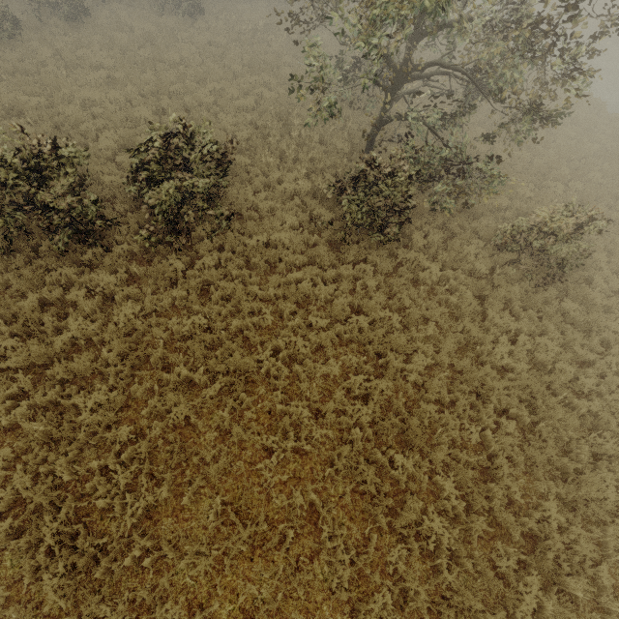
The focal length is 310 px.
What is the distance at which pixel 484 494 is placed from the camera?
6.18 m

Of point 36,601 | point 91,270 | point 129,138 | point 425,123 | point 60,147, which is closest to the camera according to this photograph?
point 36,601

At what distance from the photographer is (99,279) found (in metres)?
7.50

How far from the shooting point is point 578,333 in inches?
373

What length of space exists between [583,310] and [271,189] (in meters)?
11.0

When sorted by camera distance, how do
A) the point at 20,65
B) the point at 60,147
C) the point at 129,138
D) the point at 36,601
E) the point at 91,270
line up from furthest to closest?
the point at 20,65 → the point at 129,138 → the point at 91,270 → the point at 60,147 → the point at 36,601

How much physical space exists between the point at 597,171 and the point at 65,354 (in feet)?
75.7

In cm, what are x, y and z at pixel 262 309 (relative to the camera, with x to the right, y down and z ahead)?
(-118, 1, 781)

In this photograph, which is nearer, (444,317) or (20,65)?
(444,317)

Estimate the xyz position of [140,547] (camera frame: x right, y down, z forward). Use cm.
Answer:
(-278, 393, 510)

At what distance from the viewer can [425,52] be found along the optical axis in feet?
72.4

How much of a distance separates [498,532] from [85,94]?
18.7 metres

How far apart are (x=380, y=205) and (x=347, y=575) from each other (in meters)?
7.98

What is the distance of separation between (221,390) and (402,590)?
490 centimetres

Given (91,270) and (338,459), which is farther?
(91,270)

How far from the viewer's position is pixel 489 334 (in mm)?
8289

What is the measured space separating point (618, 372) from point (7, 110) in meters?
21.4

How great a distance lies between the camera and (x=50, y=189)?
6852 millimetres

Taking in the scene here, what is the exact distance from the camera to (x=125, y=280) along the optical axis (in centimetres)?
778

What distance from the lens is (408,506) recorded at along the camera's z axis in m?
6.05

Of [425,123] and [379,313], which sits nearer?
[379,313]

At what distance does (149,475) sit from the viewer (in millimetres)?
5801

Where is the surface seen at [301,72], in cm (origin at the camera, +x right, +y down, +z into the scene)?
(-43, -1256, 1638)
